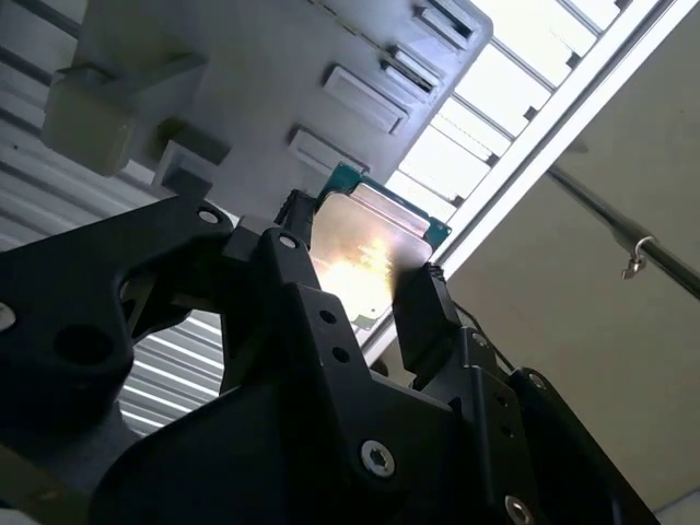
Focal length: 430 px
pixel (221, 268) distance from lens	0.101 m.
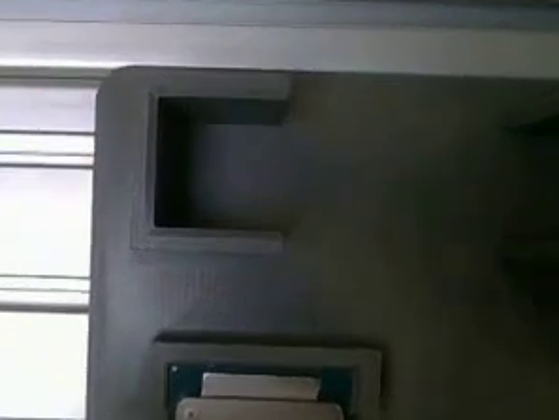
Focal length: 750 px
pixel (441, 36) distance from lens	0.208 m.
